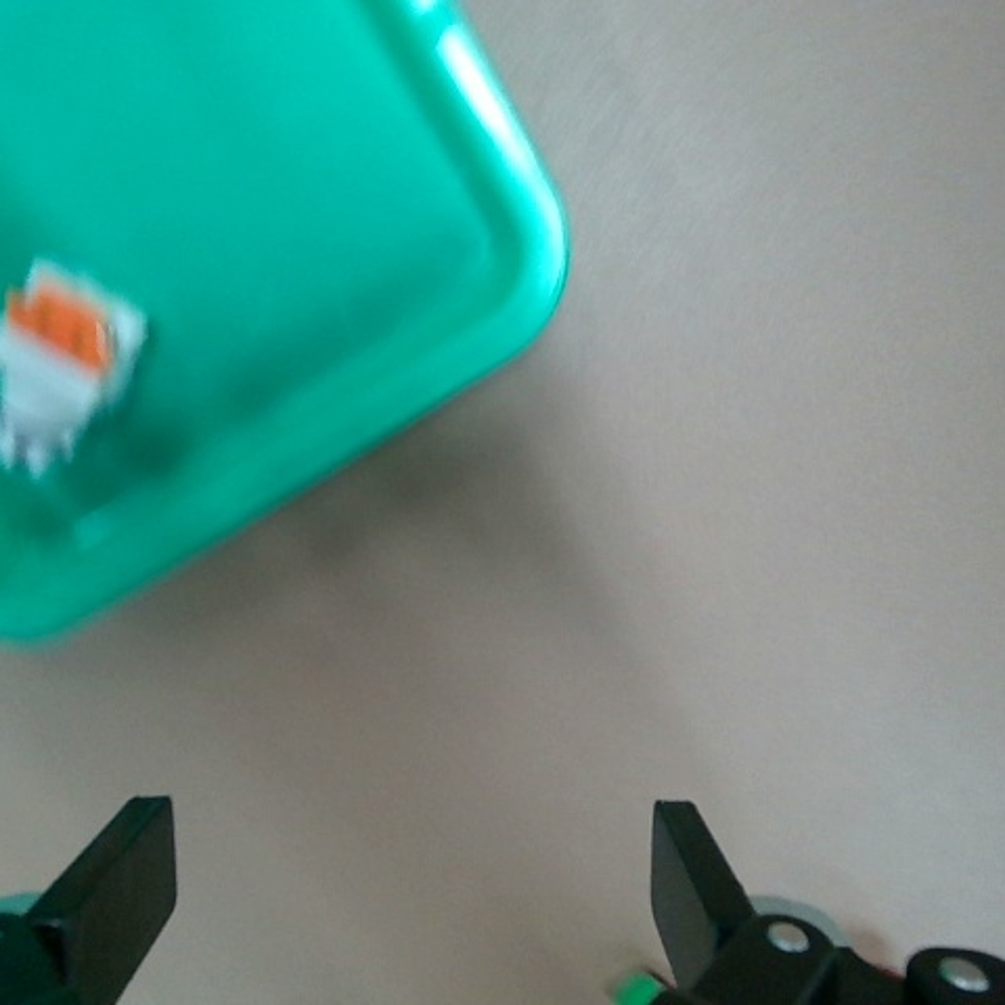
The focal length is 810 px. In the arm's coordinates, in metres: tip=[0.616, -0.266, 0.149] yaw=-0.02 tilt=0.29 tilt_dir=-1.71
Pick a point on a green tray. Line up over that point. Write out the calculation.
Green tray: at (511, 252)
Going straight down, the gripper lands at: (452, 522)
Error right in the picture ≈ 0.023 m
Error up in the picture ≈ 0.099 m
Picture right, in the arm's axes = (cos(yaw), sin(yaw)) = (cos(-0.02), sin(-0.02)) = (1.000, -0.020)
Picture up, in the arm's axes = (-sin(yaw), cos(yaw)) = (0.020, 1.000)
Move = error right × picture right + error up × picture up = 0.023 × (1.000, -0.020) + 0.099 × (0.020, 1.000) = (0.025, 0.099) m
Goal = tip + move = (0.616, -0.266) + (0.025, 0.099) = (0.641, -0.167) m
Length of the move = √(0.025² + 0.099²) = 0.102 m
Lined up to begin with (within 0.02 m)? 0.102 ≥ 0.02, so no
